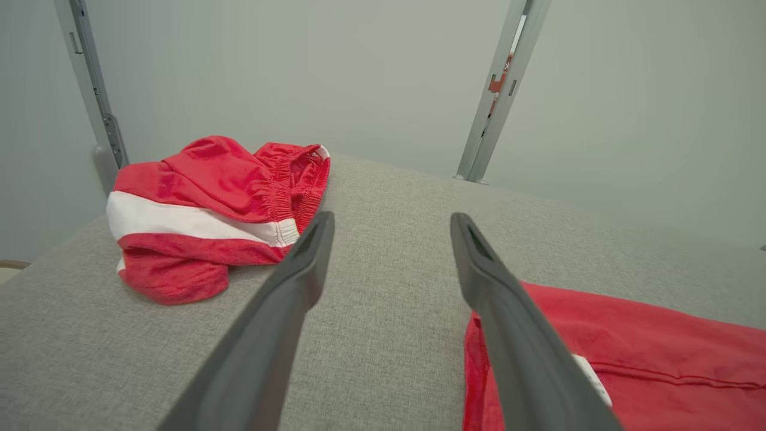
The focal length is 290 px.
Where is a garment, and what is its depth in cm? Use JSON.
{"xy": [211, 208], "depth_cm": 23.0}
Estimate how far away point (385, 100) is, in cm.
71.7
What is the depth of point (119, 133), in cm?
80.7
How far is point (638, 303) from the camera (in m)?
0.248
